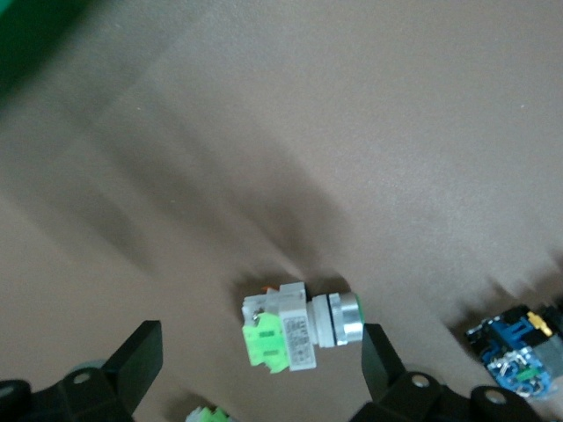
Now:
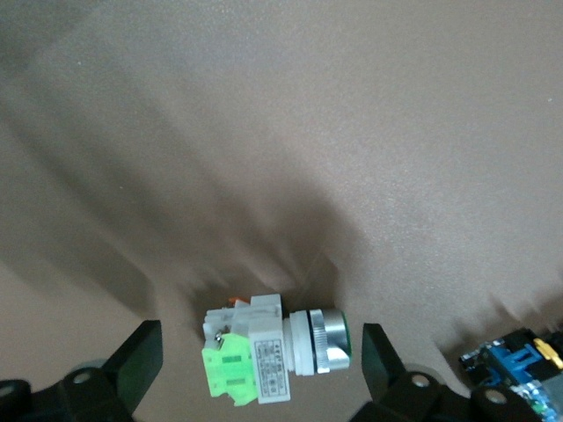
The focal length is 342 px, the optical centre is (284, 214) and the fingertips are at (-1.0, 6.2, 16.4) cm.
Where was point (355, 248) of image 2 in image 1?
[364, 241]
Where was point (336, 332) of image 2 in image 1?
[351, 311]
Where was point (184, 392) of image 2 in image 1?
[229, 362]
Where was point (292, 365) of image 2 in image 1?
[316, 338]
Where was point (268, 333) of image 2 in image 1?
[295, 311]
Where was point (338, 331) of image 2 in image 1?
[352, 310]
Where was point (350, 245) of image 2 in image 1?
[360, 239]
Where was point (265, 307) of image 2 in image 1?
[291, 292]
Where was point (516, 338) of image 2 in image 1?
[514, 313]
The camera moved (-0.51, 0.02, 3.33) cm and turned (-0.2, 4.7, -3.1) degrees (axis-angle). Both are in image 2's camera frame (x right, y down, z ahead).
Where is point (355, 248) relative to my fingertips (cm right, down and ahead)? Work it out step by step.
Match in image 1: (364, 241)
Lens distortion: small
Corrected for the turn = (364, 241) rotated by (0.2, -4.7, 3.1) degrees = (333, 243)
Disparity in x = 333 − 355 = -22 px
Pixels from centre = 333 − 284 = 49 px
Depth = (focal length × move right − pixels from centre × move ahead) / disparity = (342 × (-0.51) − 49 × 3.33) / (-22) = (-174.42 − 163.17) / (-22) = -337.59 / (-22) = 15.3 cm
Right of the camera = (x − centre x) × depth / focal length = (355 − 284) × 15.3 / 342 = 3.2 cm
Down from the camera = (y − centre y) × depth / focal length = (248 − 214) × 15.3 / 342 = 1.5 cm
Offset = (right, down, depth) − fingertips = (3.2, 1.5, 15.3) − (-1.0, 6.2, 16.4) = (4.2, -4.7, -1.1) cm
Is that point where the fingertips would close? no
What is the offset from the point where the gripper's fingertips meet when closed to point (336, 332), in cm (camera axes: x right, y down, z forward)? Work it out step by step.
Match in image 1: (351, 311)
Lens distortion: small
Corrected for the turn = (351, 311) rotated by (0.2, -4.7, 3.1) degrees = (317, 311)
Disparity in y = 311 − 332 = -21 px
Pixels from centre = 311 − 214 = 97 px
Depth = (focal length × move down − pixels from centre × move ahead) / disparity = (342 × 0.02 − 97 × 3.33) / (-21) = (6.84 − 323.01) / (-21) = -316.17 / (-21) = 15.1 cm
Right of the camera = (x − centre x) × depth / focal length = (336 − 284) × 15.1 / 342 = 2.3 cm
Down from the camera = (y − centre y) × depth / focal length = (332 − 214) × 15.1 / 342 = 5.2 cm
Offset = (right, down, depth) − fingertips = (2.3, 5.2, 15.1) − (-1.0, 6.2, 16.4) = (3.3, -1.0, -1.3) cm
Is that point where the fingertips would close? maybe
